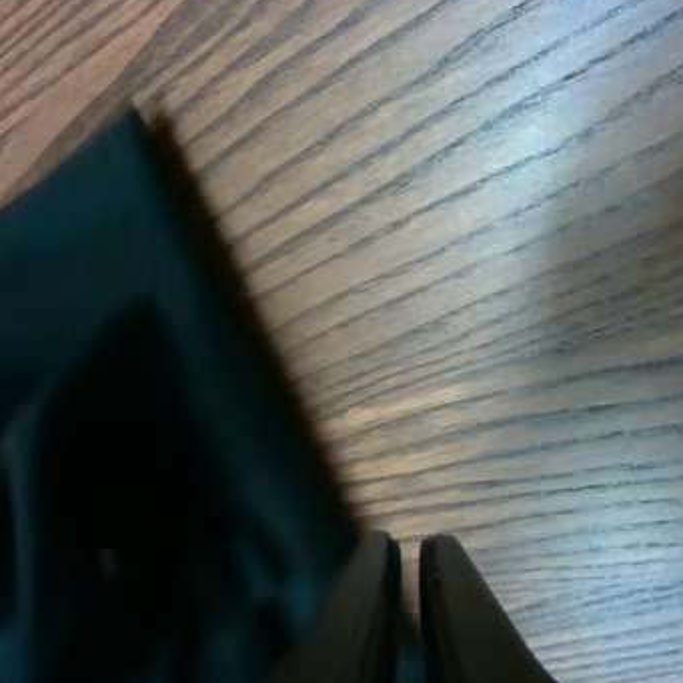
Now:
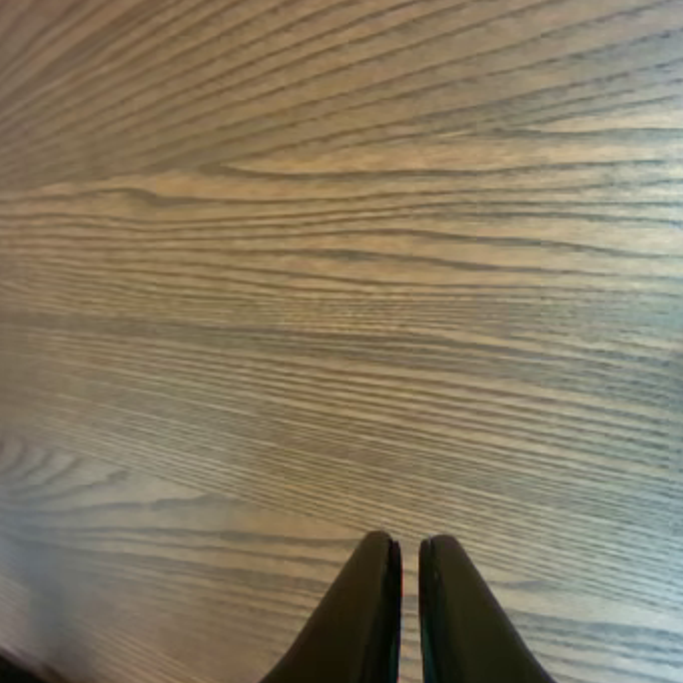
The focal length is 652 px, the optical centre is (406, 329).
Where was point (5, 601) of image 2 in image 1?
out of view
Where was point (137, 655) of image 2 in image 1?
out of view
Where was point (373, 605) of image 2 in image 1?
on the gripper
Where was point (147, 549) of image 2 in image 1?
out of view
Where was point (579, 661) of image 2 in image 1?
out of view
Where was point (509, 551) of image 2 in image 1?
out of view
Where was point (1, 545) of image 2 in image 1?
out of view
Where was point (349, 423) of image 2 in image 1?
out of view
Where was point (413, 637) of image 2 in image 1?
out of view
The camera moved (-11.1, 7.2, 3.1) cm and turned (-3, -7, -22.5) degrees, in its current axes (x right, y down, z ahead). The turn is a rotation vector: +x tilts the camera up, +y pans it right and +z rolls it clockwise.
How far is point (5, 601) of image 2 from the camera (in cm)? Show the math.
Same point in image 1: out of view, so can't triangulate
Depth ≈ 51.0 cm
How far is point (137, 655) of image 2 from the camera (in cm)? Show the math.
Same point in image 1: out of view, so can't triangulate
Depth ≈ 41.4 cm
